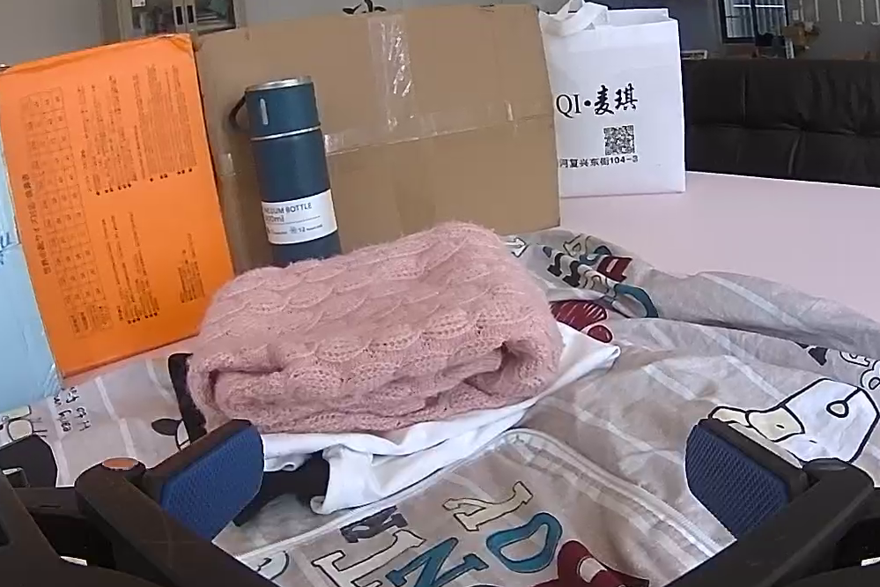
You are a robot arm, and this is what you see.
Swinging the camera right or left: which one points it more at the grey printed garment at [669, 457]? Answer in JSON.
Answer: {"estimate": "right"}
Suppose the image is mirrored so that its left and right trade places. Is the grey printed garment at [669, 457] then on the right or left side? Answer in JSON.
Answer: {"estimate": "left"}
